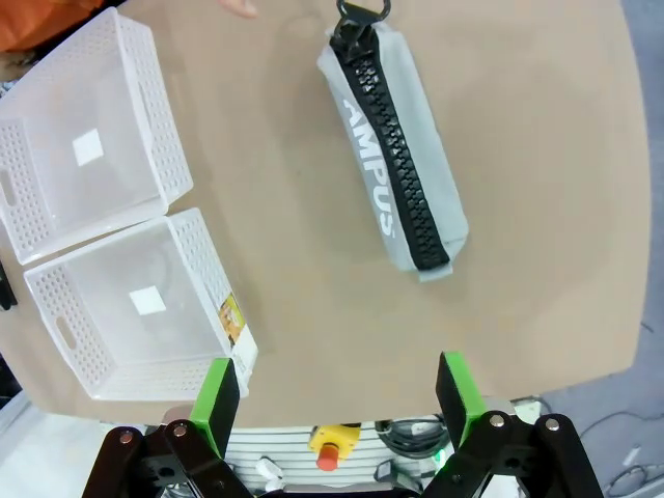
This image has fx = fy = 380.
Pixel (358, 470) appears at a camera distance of 69.8 centimetres.
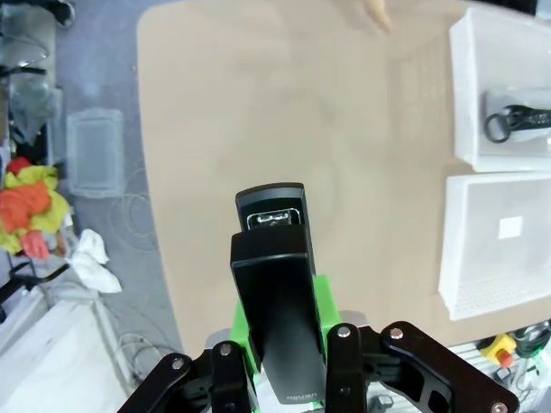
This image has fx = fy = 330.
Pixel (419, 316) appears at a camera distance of 51.8 centimetres.
